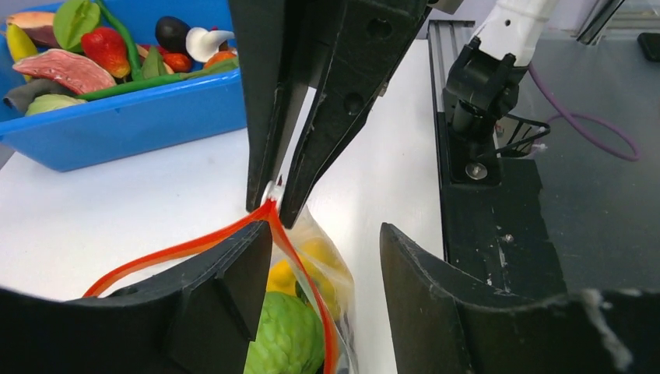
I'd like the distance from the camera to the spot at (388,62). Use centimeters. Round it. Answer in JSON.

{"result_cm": 12}

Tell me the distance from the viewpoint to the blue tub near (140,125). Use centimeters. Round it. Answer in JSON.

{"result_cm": 48}

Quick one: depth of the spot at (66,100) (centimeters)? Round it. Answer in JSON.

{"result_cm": 51}

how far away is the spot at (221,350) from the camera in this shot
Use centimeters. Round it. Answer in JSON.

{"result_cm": 9}

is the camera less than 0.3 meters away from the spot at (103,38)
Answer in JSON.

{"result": false}

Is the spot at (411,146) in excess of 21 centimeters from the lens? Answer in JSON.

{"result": true}

